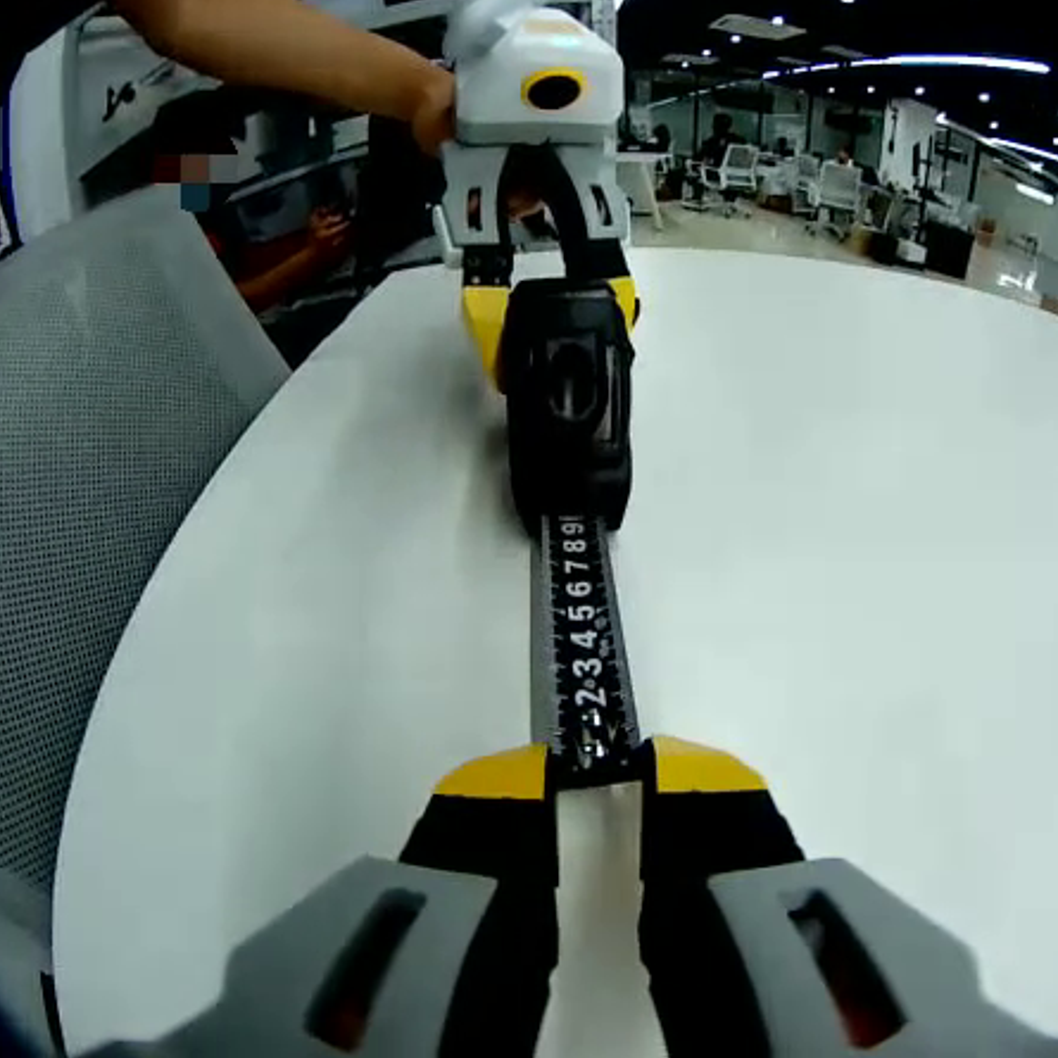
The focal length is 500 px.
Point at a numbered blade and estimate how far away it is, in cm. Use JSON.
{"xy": [588, 726], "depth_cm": 12.2}
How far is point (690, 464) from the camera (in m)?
0.239
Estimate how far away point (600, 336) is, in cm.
18.1
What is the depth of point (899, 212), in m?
3.344
